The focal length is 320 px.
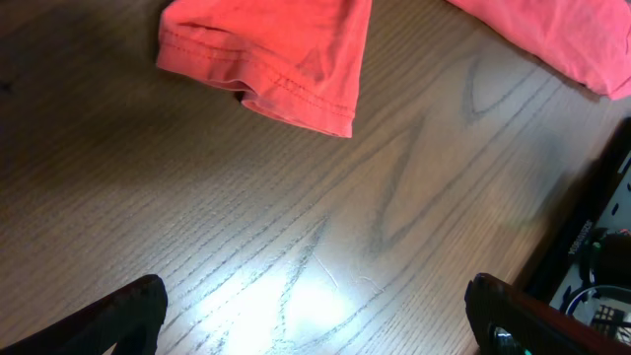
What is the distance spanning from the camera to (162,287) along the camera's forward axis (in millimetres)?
94

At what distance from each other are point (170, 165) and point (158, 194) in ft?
0.056

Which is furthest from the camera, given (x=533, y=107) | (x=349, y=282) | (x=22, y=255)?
(x=533, y=107)

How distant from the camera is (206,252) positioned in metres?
0.184

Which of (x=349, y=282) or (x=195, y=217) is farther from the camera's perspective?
(x=349, y=282)

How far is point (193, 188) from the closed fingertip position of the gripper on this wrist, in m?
0.113

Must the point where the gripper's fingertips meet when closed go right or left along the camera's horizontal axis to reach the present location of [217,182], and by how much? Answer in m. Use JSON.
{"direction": "left", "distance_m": 0.057}

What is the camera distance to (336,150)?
0.719 ft

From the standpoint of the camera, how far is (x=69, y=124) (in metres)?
0.155

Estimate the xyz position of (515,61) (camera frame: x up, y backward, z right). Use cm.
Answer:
(11.0, -29.9, 18.6)

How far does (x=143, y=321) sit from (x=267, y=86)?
0.134 m

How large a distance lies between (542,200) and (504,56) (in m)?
0.150

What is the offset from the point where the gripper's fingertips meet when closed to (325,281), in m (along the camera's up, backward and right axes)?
(-0.037, -0.123, 0.007)

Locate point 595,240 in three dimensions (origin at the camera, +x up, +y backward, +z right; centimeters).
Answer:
(-6.1, -31.2, 27.4)

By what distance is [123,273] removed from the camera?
16.6 cm

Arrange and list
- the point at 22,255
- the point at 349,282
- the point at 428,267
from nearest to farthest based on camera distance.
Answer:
the point at 22,255
the point at 349,282
the point at 428,267

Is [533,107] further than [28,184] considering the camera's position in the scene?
Yes

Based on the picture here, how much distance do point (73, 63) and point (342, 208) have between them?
17.1 centimetres

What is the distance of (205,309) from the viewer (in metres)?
0.185

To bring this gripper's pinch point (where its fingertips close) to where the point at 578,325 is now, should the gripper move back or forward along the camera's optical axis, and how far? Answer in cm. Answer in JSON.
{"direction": "back", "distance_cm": 3.2}

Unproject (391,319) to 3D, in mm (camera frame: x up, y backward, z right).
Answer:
(-109, -244, 57)

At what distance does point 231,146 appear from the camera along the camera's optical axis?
0.188m

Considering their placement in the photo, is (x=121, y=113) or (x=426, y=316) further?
(x=426, y=316)

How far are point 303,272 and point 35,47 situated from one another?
184 mm

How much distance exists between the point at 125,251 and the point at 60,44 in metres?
0.106

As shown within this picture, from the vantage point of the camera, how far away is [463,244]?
27.6cm

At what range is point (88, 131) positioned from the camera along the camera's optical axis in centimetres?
15.8
